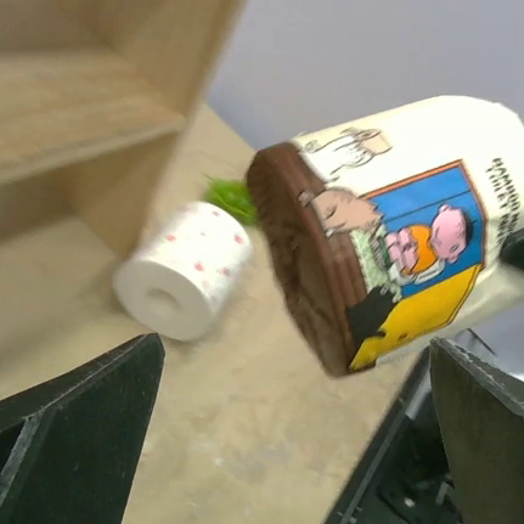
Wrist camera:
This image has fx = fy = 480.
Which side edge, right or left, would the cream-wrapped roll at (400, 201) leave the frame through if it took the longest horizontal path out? left
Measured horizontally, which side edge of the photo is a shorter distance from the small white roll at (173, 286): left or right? left
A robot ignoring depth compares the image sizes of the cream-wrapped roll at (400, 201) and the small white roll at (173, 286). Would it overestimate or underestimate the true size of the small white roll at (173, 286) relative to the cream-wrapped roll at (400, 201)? underestimate
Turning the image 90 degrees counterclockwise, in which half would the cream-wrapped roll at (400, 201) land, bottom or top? top
